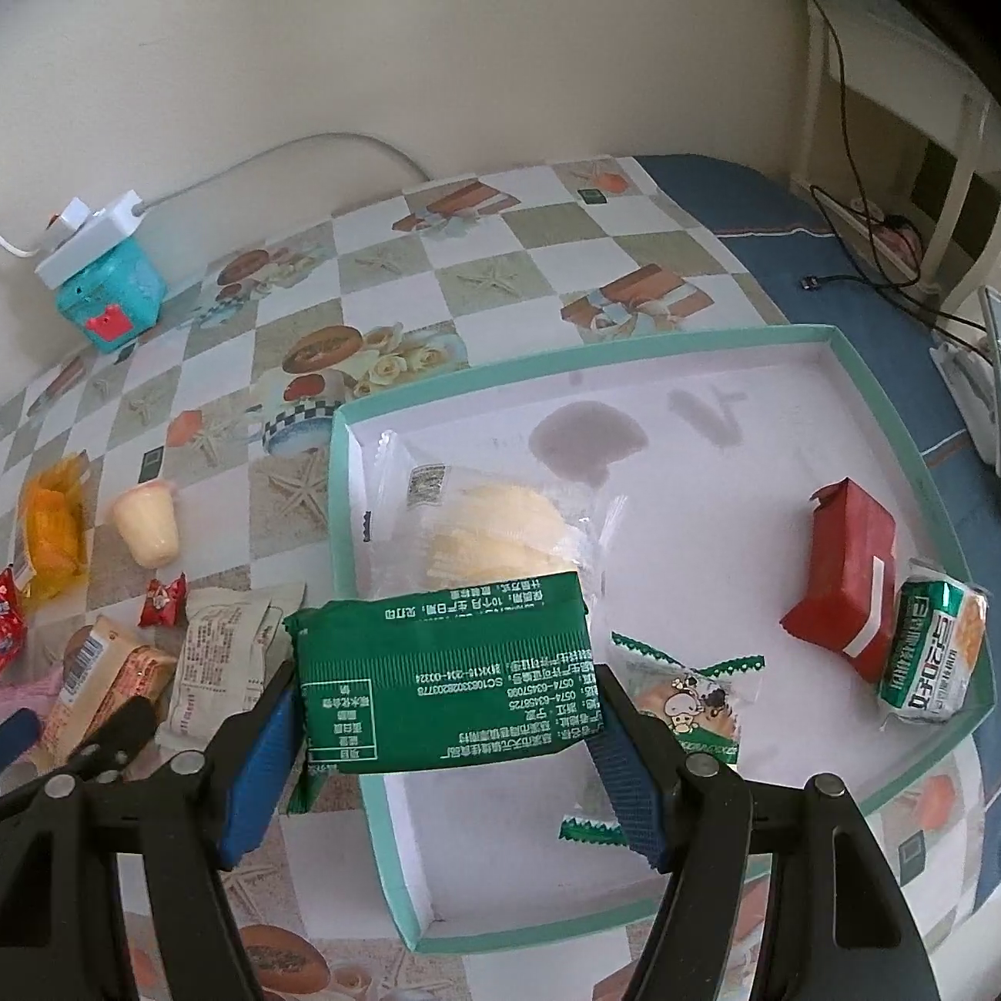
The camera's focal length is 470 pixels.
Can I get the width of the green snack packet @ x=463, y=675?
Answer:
I'd say 3.9 cm.
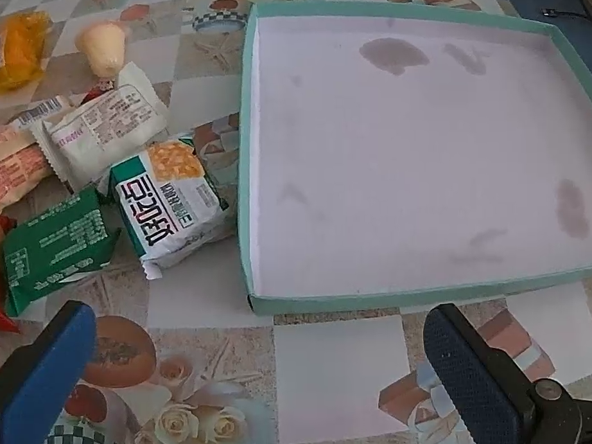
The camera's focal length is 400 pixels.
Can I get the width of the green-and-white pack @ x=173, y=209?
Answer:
I'd say 5.1 cm.
